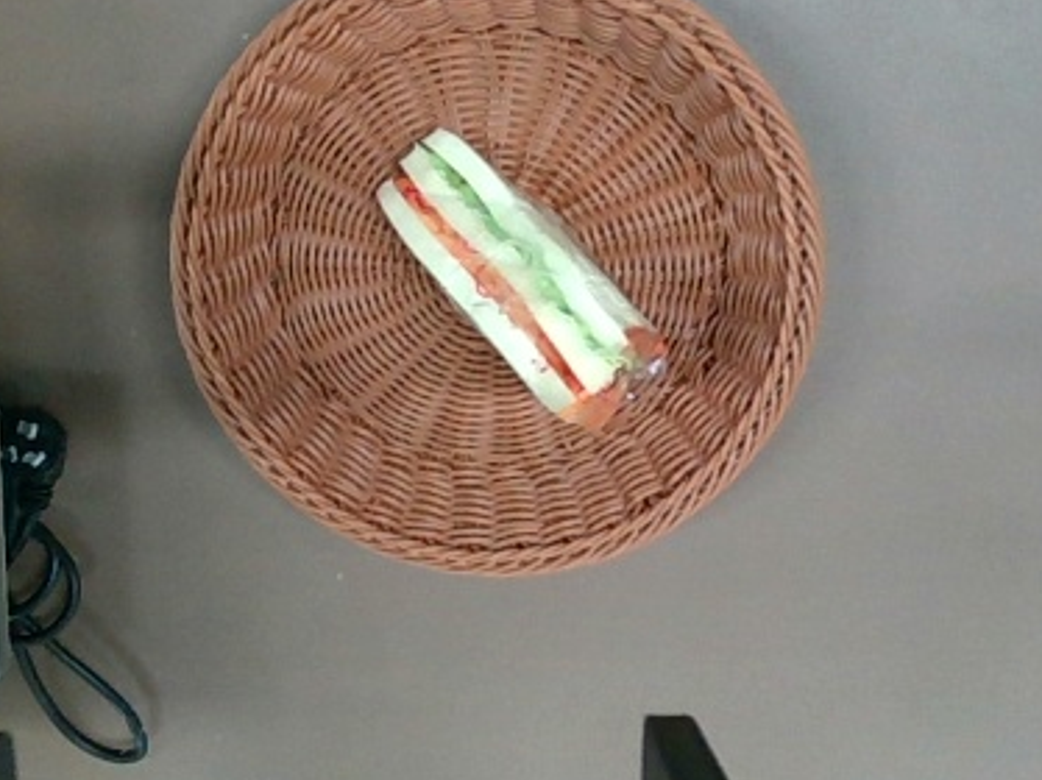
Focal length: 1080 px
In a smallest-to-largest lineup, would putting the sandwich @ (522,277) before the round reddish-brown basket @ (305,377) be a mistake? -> no
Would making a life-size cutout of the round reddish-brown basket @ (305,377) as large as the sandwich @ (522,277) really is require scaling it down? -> yes
